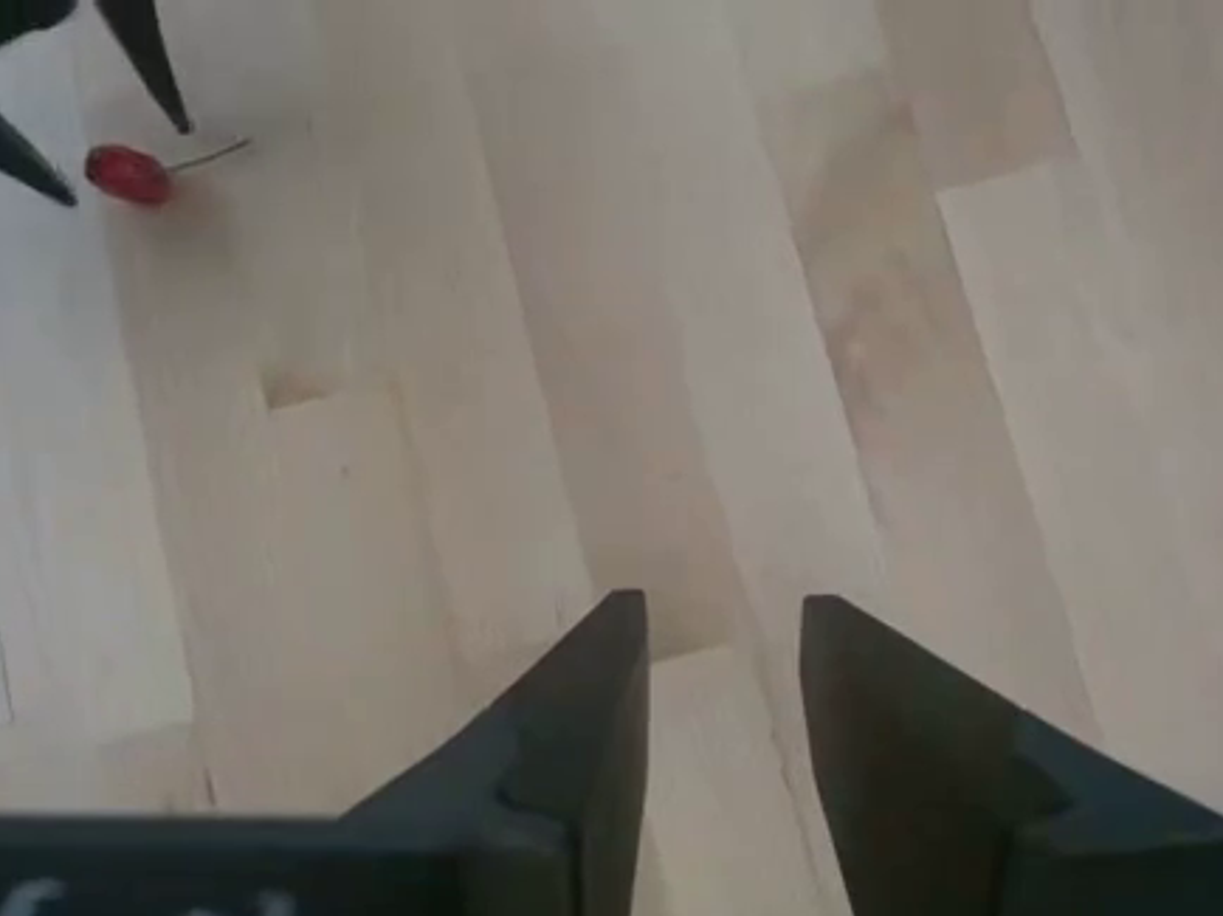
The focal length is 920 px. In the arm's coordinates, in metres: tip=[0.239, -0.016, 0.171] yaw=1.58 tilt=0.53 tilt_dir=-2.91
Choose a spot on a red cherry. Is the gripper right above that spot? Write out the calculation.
Red cherry: at (125, 170)
Spot straight below the gripper: (740, 654)
Gap right in the image: about -0.206 m
Gap up in the image: about 0.161 m
Image right, in the arm's axes = (cos(yaw), sin(yaw)) = (cos(1.58), sin(1.58)) = (-0.009, 1.000)
Image up, in the arm's axes = (-sin(yaw), cos(yaw)) = (-1.000, -0.009)
Move = gap right * image right + gap up * image up = -0.206 * (-0.009, 1.000) + 0.161 * (-1.000, -0.009) = (-0.159, -0.207) m
Goal = tip + move = (0.239, -0.016) + (-0.159, -0.207) = (0.080, -0.223) m
Length of the move = sqrt((-0.159)^2 + (-0.207)^2) = 0.261 m
Lined up (within 0.02 m)? 0.261 >= 0.02, so no
